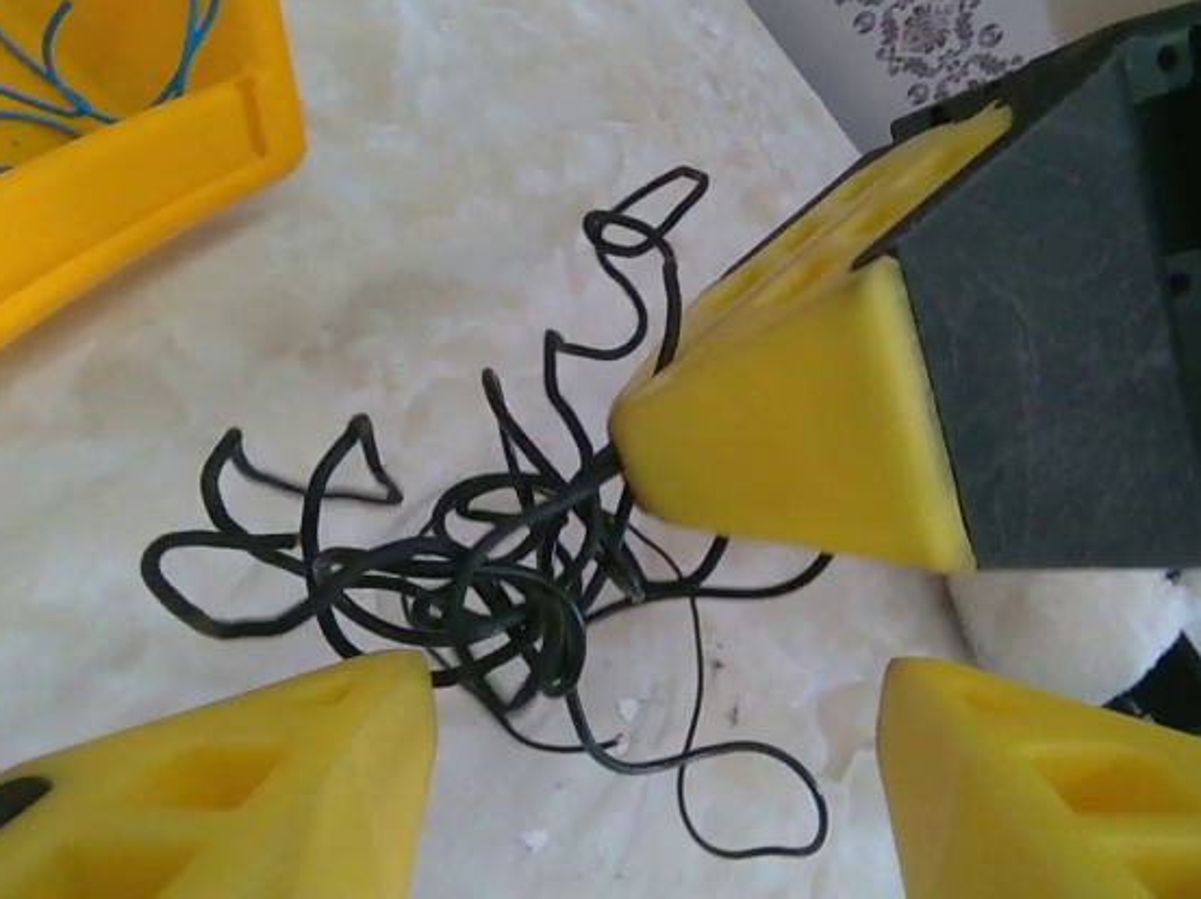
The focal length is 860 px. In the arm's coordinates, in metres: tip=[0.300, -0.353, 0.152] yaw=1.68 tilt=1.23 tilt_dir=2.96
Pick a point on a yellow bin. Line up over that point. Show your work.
Yellow bin: at (83, 205)
Where the gripper would land: (240, 860)
Gap right in the picture ≈ -0.081 m
Gap up in the picture ≈ 0.106 m
Picture right, in the arm's axes = (cos(yaw), sin(yaw)) = (cos(1.68), sin(1.68)) = (-0.109, 0.994)
Picture up, in the arm's axes = (-sin(yaw), cos(yaw)) = (-0.994, -0.109)
Move = gap right * picture right + gap up * picture up = -0.081 * (-0.109, 0.994) + 0.106 * (-0.994, -0.109) = (-0.097, -0.092) m
Target = tip + move = (0.300, -0.353) + (-0.097, -0.092) = (0.203, -0.445) m
Length of the move = sqrt((-0.097)^2 + (-0.092)^2) = 0.134 m
Already lined up (within 0.02 m)? 0.134 >= 0.02, so no
